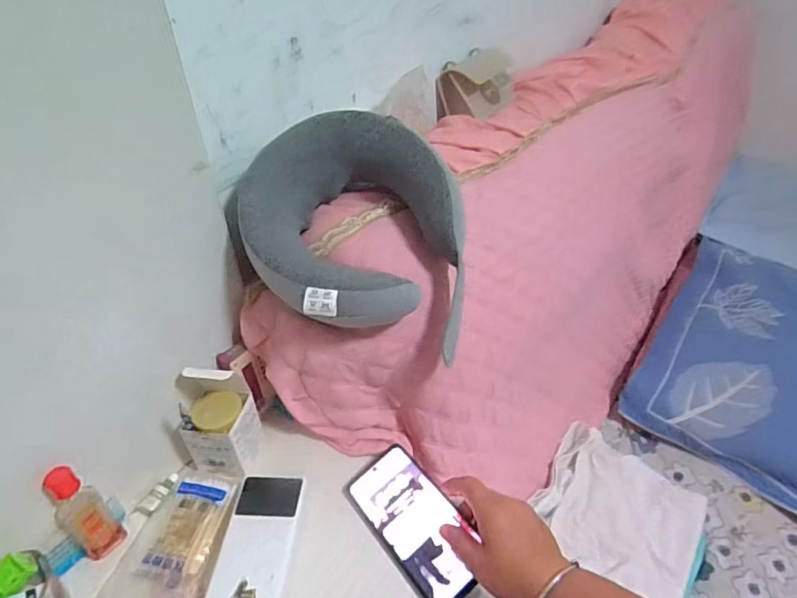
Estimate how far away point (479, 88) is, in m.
0.812
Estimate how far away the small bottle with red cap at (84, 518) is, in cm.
50.0
